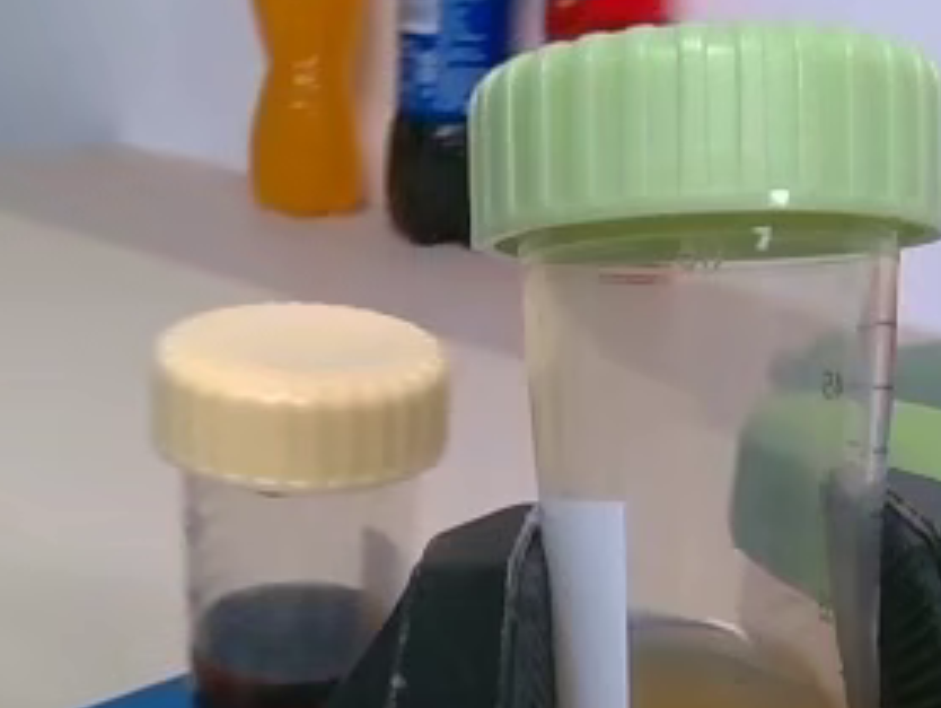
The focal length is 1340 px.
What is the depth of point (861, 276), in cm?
8.6
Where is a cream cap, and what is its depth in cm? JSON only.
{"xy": [279, 394], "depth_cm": 13.7}
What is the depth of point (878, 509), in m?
0.091
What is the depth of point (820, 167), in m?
0.079
